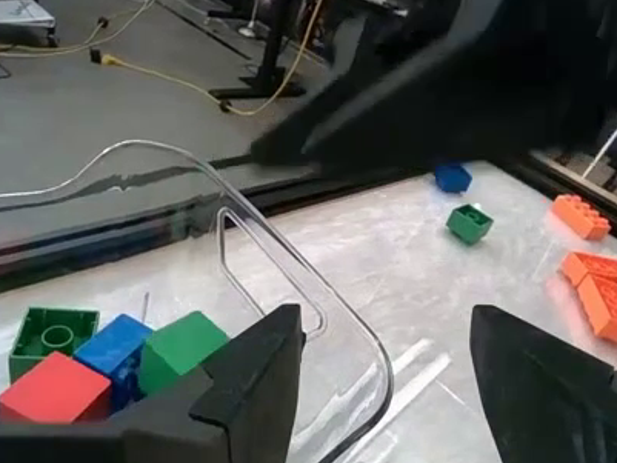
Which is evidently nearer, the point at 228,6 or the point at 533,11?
the point at 533,11

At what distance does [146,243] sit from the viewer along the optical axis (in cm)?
34.5

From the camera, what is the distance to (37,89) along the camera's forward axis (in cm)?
222.2

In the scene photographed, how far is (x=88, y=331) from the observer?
0.810ft

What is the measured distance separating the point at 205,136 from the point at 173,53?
3.592 ft

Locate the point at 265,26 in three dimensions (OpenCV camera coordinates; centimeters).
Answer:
(-31.2, -149.4, 367.4)

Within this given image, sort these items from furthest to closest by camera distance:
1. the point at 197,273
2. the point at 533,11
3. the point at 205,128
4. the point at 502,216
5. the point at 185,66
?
the point at 185,66, the point at 205,128, the point at 502,216, the point at 197,273, the point at 533,11

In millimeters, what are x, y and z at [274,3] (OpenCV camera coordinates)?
(-183, -1244, 2746)

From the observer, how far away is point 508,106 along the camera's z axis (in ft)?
0.472

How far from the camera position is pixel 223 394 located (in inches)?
2.61

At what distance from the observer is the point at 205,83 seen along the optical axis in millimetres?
2833

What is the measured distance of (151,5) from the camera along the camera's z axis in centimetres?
377.1

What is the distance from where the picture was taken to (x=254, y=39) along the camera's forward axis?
3.724 metres

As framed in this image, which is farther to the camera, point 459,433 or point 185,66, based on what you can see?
point 185,66

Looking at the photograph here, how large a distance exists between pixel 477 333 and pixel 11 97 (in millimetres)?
2438

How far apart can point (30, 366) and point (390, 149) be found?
0.595 ft

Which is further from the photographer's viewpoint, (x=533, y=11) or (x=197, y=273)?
(x=197, y=273)

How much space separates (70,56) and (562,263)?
108.60 inches

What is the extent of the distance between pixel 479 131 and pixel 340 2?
220.2 centimetres

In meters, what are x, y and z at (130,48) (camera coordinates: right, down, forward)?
(-1.041, -1.070, 2.963)

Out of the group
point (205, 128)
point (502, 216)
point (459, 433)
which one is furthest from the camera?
point (205, 128)

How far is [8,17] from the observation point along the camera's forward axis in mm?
2426

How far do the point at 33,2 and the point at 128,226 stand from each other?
293.7 centimetres
